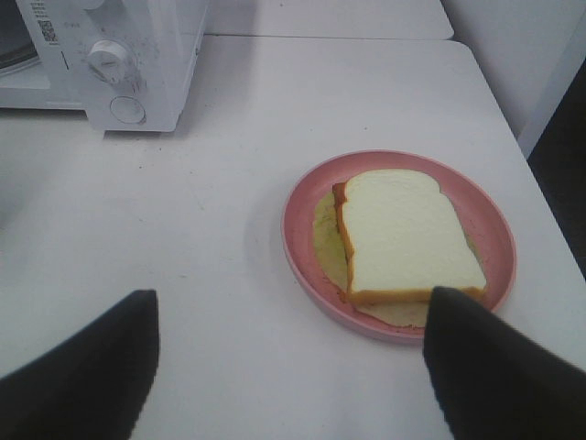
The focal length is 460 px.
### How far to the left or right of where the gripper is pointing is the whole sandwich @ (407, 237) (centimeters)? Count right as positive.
10.3

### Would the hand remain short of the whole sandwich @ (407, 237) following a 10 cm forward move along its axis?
yes

